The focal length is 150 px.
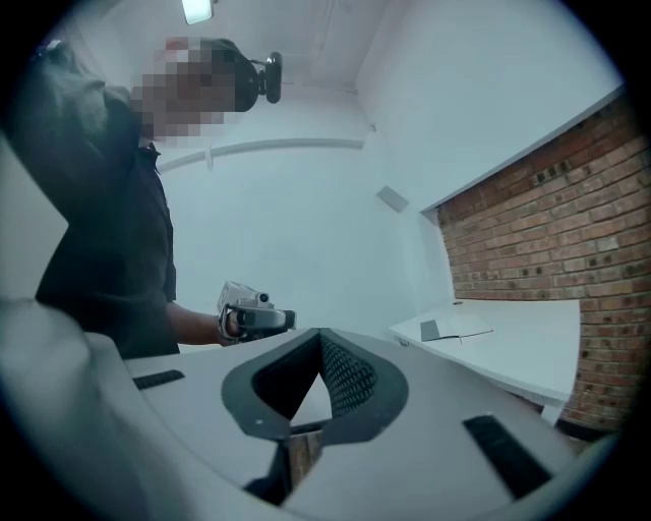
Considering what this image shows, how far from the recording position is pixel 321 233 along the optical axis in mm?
1000

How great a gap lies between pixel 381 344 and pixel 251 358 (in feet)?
0.233

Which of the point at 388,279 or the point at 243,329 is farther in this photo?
the point at 388,279

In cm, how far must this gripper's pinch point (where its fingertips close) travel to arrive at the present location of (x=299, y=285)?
83.1

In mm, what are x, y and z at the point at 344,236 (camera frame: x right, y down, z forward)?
(143, -142, 1021)

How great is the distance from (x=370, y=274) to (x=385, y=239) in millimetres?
283

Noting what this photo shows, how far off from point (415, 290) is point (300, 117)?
1753mm

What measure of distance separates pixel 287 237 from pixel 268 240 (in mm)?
124

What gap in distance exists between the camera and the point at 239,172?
3.223 ft

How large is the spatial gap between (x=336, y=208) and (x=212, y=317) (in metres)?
0.969

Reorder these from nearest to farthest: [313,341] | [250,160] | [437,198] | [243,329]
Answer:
[313,341] < [243,329] < [437,198] < [250,160]

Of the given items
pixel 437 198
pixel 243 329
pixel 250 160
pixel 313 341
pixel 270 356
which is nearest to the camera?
pixel 270 356

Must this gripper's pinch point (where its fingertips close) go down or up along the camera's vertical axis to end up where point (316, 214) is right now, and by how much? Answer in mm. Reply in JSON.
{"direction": "up", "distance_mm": 348}

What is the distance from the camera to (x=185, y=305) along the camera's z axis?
0.775 meters

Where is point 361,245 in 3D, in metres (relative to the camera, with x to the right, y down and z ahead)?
(0.264, -0.082, 1.030)

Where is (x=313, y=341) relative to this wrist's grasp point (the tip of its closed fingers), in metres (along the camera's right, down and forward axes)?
(0.001, 0.002, -0.013)

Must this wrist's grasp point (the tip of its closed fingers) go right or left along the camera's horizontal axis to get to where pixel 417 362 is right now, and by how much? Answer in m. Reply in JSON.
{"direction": "right", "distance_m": 0.052}

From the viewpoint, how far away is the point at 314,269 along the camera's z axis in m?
0.951

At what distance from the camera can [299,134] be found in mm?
1055

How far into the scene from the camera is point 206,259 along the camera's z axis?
852 millimetres

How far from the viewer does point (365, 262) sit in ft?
3.327

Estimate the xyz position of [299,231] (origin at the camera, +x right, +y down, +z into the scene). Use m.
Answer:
(-0.151, -0.169, 0.978)

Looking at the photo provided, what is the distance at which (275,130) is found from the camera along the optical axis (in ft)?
3.378

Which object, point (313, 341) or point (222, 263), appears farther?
point (222, 263)

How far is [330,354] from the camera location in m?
0.088

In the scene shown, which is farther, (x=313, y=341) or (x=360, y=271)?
(x=360, y=271)

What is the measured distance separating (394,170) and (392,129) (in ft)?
1.310
